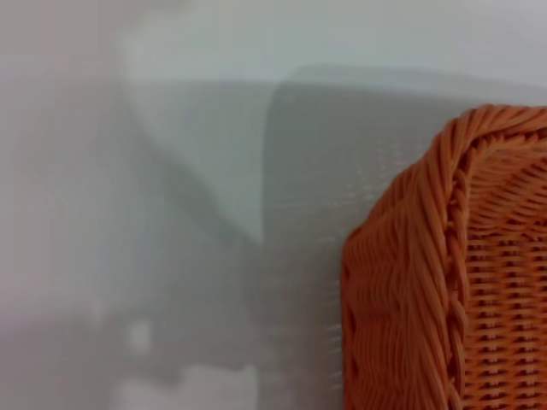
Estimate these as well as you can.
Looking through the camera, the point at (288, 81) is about 27 centimeters away.
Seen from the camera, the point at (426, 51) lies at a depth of 30 centimeters.
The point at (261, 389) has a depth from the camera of 25 centimeters.
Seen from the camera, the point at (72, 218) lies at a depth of 23 centimeters.
